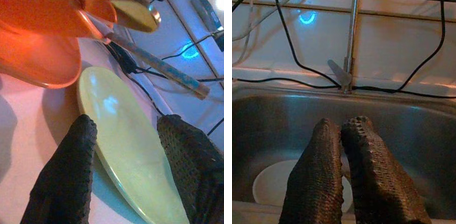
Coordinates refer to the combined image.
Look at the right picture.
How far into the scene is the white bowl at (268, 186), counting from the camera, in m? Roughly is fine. I'd say 0.34 m.
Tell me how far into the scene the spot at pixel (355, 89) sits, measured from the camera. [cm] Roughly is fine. Somewhere near 56 cm.
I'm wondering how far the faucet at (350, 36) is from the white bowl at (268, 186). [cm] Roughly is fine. My estimate is 37 cm.
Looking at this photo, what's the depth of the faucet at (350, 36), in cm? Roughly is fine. It's about 48 cm away.
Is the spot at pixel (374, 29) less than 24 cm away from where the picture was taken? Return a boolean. false
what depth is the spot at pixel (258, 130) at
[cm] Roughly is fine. That's 44 cm.
